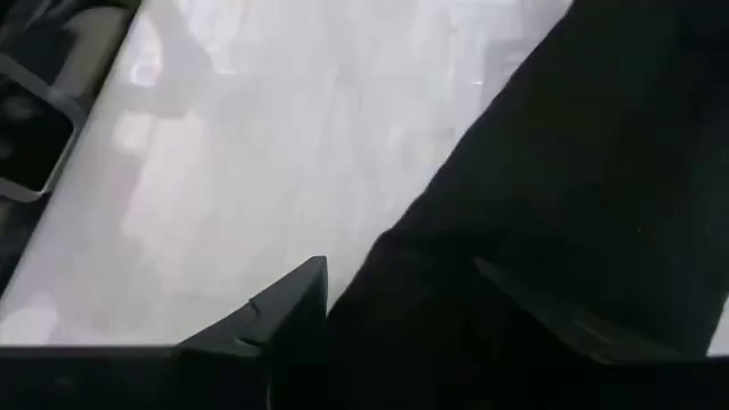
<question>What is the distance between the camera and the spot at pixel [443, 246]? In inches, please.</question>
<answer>Approx. 4.8 in</answer>
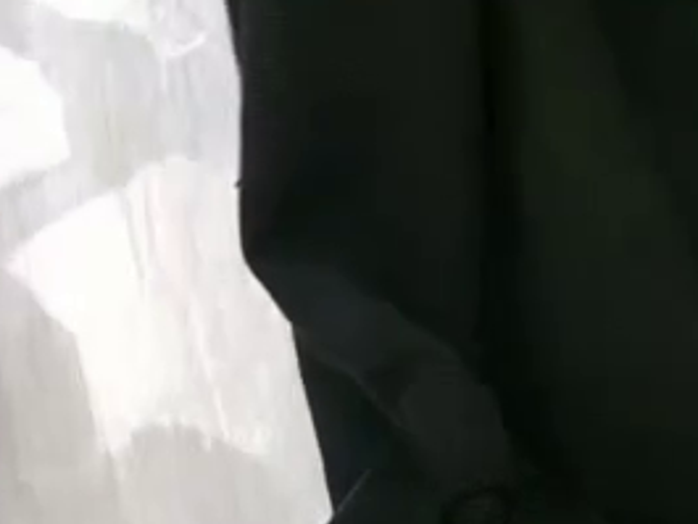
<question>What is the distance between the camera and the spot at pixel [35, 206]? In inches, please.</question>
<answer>Approx. 7.7 in</answer>
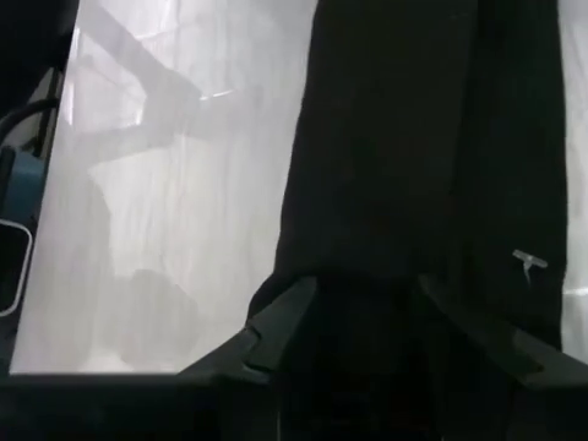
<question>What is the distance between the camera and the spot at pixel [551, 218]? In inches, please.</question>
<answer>Approx. 4.0 in</answer>
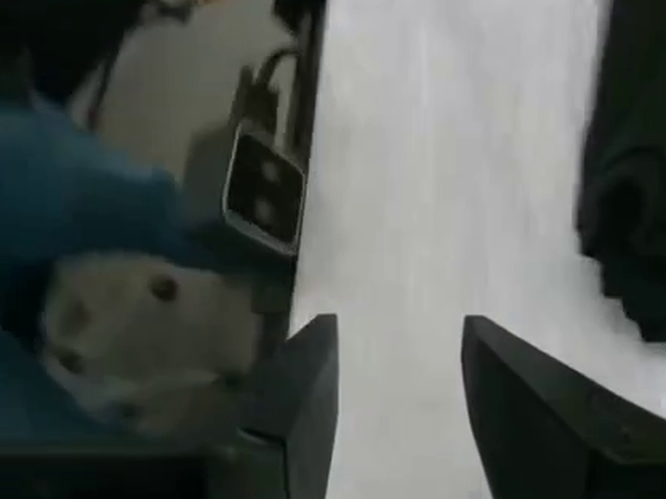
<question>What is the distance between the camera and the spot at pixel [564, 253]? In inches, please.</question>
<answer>Approx. 6.9 in</answer>
